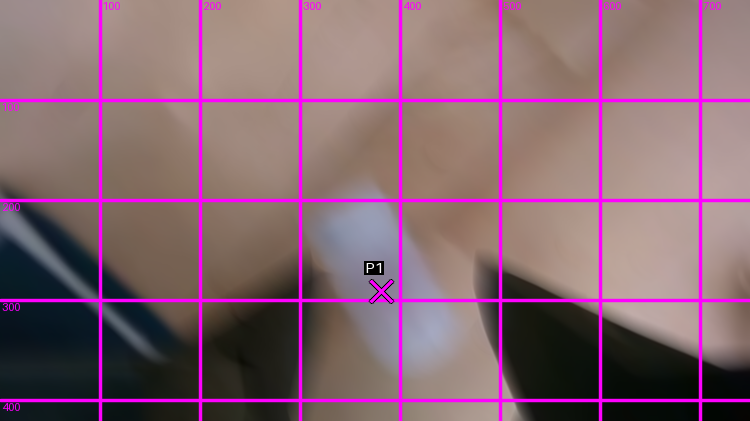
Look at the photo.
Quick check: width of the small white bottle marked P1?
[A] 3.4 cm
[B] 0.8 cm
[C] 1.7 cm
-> [A]
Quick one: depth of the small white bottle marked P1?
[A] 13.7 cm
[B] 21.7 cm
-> [A]
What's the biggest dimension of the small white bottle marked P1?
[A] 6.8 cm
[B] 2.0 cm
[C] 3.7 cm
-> [A]
